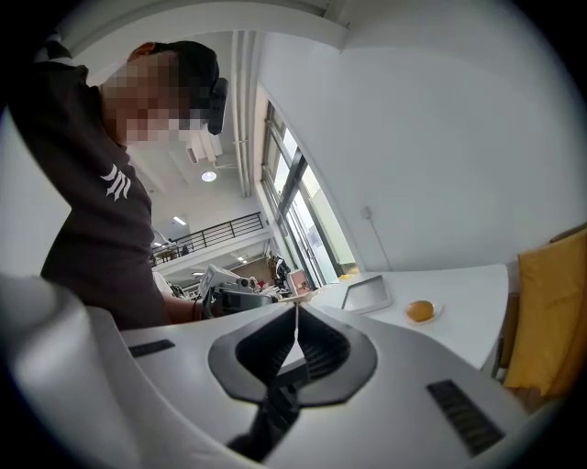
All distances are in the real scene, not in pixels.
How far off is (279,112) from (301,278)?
13.327 ft

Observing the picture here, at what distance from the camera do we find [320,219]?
2.567 m

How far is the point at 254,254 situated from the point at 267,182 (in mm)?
3502

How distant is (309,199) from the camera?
8.643 ft

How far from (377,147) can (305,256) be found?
319.6 cm

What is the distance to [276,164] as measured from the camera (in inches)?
157.71

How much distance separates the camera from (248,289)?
11.57 inches

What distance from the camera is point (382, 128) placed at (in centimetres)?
70.5

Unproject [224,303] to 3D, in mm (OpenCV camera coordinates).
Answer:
(-132, 128, 221)

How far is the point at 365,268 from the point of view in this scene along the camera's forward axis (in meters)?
1.337

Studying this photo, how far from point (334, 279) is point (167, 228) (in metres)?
7.390

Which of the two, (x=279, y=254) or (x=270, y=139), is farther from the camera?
(x=279, y=254)

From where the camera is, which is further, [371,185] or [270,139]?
[270,139]

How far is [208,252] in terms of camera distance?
538.7 cm

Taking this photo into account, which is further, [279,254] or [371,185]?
[279,254]

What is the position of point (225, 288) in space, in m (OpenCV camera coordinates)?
(-0.140, 0.107, 0.246)

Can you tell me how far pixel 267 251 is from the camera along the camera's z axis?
6.841m
